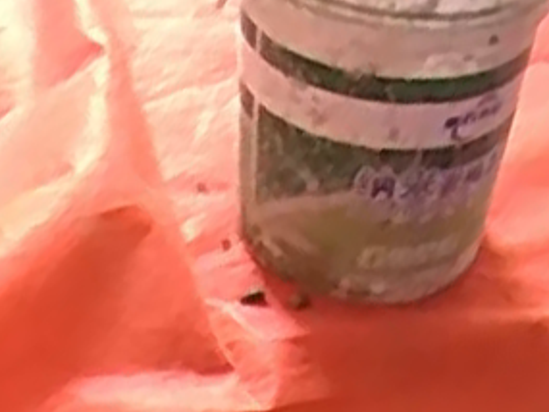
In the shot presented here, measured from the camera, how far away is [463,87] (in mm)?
1170

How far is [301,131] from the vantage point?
47.24 inches

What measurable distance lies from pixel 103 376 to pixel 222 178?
35.3 centimetres

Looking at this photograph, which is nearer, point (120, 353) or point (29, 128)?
point (120, 353)

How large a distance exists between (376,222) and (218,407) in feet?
0.76

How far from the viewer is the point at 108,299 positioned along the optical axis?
4.010 ft

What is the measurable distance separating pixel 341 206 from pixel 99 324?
0.25 metres

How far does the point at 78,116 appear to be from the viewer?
57.24 inches

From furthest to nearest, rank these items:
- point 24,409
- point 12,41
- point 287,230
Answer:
1. point 12,41
2. point 287,230
3. point 24,409

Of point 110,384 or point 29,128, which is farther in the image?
point 29,128

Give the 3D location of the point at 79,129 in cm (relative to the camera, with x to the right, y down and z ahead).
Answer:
(-21.2, -8.3, 143.6)

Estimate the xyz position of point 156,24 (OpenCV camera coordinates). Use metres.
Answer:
(-0.150, -0.232, 1.683)

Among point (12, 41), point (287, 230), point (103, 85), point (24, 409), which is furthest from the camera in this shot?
point (12, 41)

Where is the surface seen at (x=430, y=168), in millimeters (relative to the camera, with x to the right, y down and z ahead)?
(141, -34, 1176)

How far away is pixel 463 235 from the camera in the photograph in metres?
1.29

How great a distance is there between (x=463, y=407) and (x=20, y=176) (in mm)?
554

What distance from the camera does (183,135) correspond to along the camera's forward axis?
1.51 metres

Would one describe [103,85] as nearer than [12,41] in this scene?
Yes

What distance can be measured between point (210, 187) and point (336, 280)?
22.8 centimetres

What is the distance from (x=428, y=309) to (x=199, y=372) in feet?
0.78

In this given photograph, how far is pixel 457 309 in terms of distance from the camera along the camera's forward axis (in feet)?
4.24

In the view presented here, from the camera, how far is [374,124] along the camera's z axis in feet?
3.79

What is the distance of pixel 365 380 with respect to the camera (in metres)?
1.18
